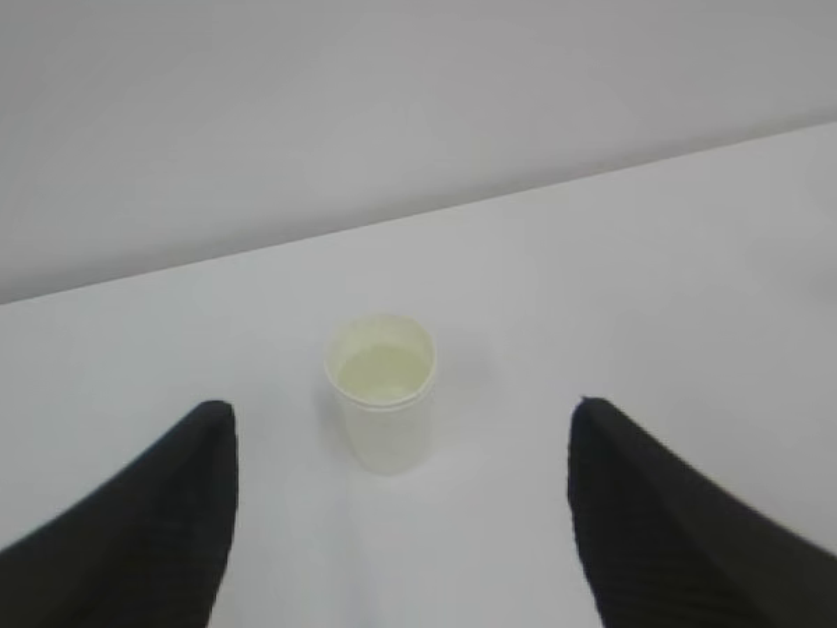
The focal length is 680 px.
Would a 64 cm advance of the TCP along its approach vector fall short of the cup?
No

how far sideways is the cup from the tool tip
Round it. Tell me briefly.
1 cm left to line up with the cup.

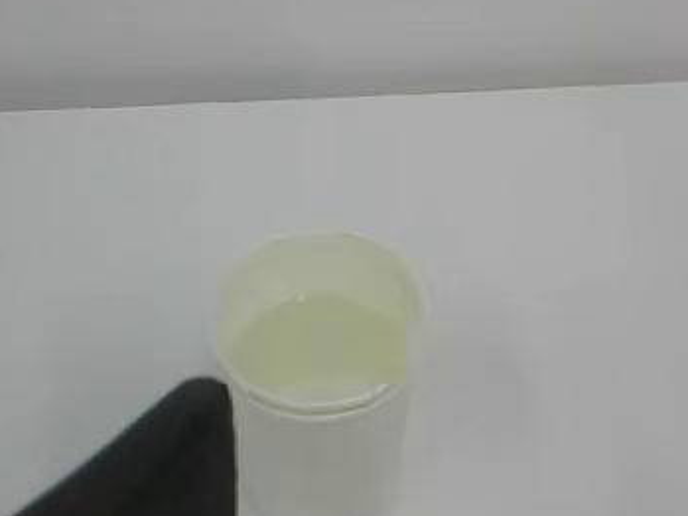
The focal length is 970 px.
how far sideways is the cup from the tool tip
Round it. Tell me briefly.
6 cm left to line up with the cup.

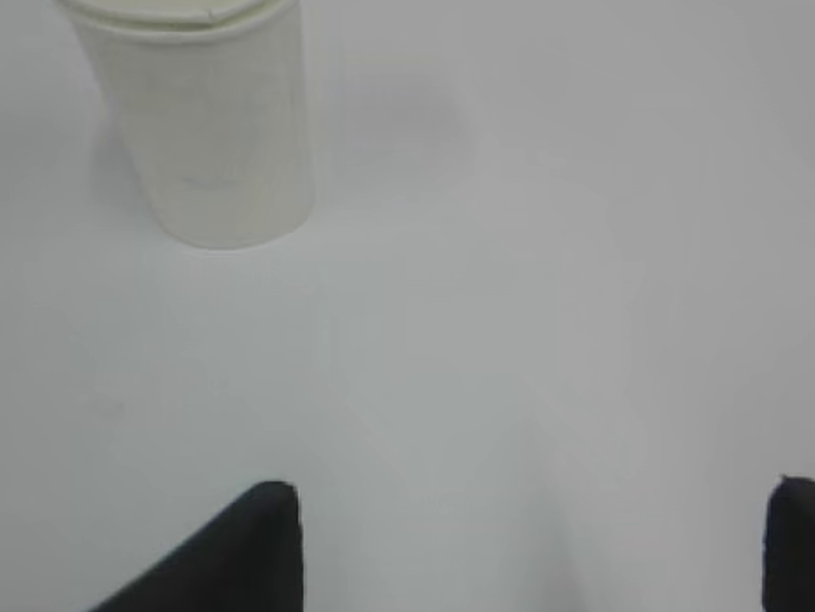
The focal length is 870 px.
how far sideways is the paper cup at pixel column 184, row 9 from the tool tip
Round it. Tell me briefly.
9 cm left to line up with the paper cup.

